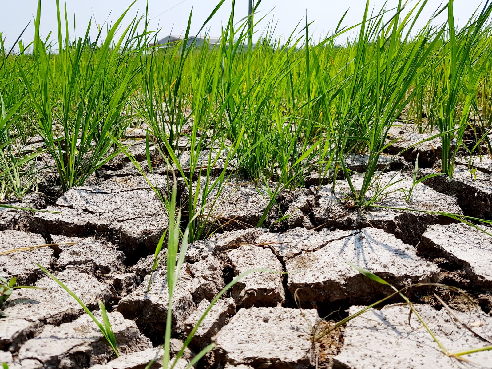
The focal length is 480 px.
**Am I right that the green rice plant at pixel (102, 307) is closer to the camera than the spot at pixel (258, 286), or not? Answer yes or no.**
Yes

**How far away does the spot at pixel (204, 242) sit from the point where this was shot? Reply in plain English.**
0.62 meters from the camera.

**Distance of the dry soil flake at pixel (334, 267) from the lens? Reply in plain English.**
Roughly 0.55 meters.

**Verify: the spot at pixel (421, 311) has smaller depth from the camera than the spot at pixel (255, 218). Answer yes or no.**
Yes

